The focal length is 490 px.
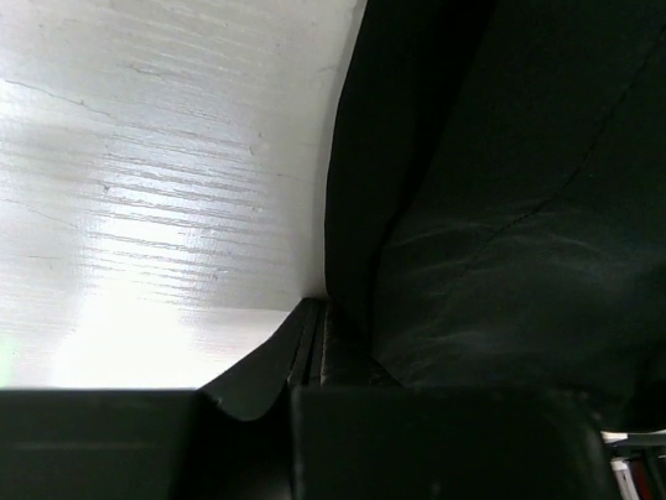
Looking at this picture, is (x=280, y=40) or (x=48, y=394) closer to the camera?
(x=48, y=394)

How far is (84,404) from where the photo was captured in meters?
0.033

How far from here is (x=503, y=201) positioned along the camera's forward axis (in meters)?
0.114

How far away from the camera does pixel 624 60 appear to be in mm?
87

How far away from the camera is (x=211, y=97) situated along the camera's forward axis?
3.06 inches

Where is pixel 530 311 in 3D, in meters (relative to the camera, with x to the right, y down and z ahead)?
(0.067, 0.021, 0.162)

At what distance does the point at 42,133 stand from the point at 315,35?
4.9cm

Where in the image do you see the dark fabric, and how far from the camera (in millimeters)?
(532,189), 112 millimeters

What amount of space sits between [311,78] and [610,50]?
5.4cm

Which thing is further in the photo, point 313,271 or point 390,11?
point 313,271

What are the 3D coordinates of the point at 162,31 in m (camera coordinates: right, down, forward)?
(-0.024, -0.030, 0.067)

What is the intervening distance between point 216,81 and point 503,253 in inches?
3.55

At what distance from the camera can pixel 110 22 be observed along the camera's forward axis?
0.066 m

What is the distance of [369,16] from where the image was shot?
73 millimetres

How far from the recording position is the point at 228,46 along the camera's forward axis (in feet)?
0.230

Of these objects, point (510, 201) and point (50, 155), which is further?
point (510, 201)

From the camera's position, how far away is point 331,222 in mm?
112

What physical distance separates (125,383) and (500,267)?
15.6 centimetres
